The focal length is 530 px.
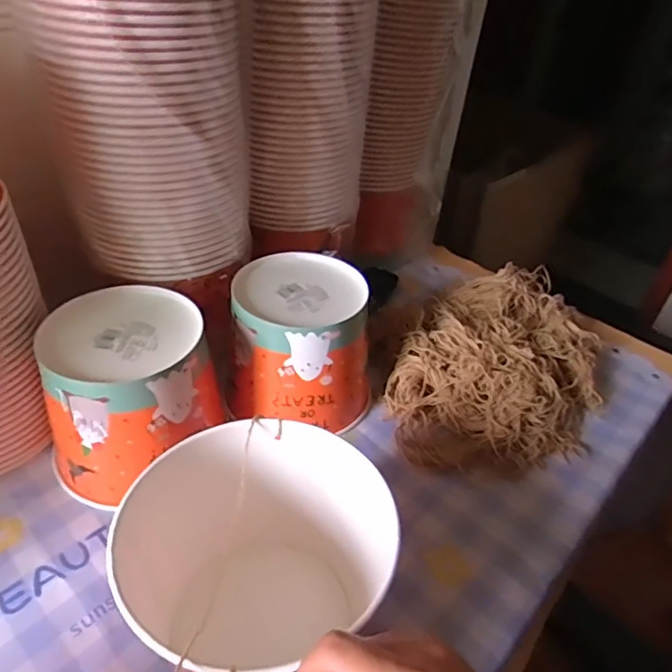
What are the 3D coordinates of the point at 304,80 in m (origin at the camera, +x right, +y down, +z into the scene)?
(-0.030, -0.245, 0.512)

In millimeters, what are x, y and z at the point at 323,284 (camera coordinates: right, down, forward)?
(-13, -52, 541)

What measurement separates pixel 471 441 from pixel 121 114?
0.424 metres

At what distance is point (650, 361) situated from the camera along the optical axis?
71.2cm

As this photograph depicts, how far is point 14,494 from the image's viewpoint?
1.530 feet

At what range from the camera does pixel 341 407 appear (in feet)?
1.756

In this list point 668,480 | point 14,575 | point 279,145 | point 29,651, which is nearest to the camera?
point 29,651

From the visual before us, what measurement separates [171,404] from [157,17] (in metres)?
0.288

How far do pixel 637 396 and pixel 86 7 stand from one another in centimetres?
67.5

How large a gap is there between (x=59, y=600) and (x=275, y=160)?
442mm

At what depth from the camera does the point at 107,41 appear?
378mm

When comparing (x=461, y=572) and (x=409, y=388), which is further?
(x=409, y=388)

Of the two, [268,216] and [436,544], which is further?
[268,216]

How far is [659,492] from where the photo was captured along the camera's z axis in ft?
2.837

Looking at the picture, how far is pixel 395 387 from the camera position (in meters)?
0.577

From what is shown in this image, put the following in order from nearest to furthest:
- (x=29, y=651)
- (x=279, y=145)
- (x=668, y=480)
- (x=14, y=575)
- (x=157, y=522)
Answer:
(x=157, y=522) → (x=29, y=651) → (x=14, y=575) → (x=279, y=145) → (x=668, y=480)

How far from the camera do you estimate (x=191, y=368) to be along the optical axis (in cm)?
43.9

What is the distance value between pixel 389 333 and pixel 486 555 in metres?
0.282

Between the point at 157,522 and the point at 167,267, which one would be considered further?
the point at 167,267

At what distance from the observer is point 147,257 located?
0.492m

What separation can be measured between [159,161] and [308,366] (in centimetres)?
21.4

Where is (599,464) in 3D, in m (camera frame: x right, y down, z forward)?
(0.271, 0.133, 0.548)

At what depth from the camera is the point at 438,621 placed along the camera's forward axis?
413mm
